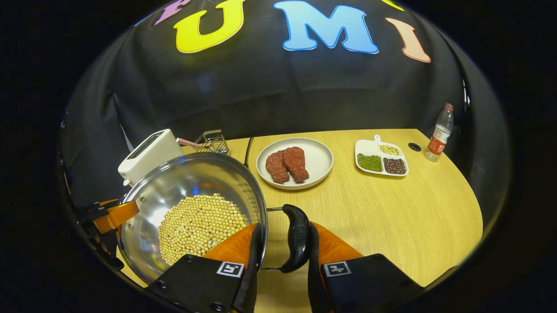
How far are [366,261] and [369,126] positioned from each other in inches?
24.15

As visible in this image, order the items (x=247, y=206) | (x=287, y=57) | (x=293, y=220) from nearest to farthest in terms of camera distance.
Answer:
(x=293, y=220) → (x=247, y=206) → (x=287, y=57)

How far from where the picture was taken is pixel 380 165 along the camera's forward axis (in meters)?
0.336

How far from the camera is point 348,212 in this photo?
0.267 meters

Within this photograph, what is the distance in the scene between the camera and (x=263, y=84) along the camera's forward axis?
46.7cm

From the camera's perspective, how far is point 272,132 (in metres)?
0.590

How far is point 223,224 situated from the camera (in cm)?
18.3

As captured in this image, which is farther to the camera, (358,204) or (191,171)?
(358,204)

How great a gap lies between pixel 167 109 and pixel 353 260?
30.44 inches

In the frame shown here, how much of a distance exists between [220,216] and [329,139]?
1.427ft

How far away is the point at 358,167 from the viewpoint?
36.7cm

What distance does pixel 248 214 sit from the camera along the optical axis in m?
0.182

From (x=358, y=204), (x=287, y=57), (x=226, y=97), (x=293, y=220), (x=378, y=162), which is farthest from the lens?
(x=226, y=97)

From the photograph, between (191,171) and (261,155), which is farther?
(261,155)

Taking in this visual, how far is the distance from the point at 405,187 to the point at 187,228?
46.7cm

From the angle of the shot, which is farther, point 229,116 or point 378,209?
point 229,116

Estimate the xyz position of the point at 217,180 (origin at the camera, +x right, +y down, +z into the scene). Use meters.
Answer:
(-0.097, 0.042, 0.225)

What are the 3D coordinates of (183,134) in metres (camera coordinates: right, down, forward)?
(-0.444, -0.118, 0.606)

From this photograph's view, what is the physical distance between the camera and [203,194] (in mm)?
232

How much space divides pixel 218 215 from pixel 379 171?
1.224ft

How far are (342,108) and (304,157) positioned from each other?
0.273 meters

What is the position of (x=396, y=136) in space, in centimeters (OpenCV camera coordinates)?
(45.6, -9.2, 45.6)

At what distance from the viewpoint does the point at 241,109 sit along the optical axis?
0.532m
